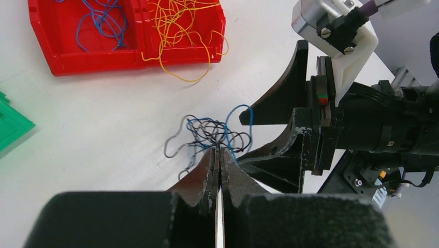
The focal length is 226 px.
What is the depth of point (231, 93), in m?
0.40
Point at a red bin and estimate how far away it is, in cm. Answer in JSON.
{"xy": [129, 54], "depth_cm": 31.3}
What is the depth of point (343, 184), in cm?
43.1
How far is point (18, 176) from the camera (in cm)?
27.3
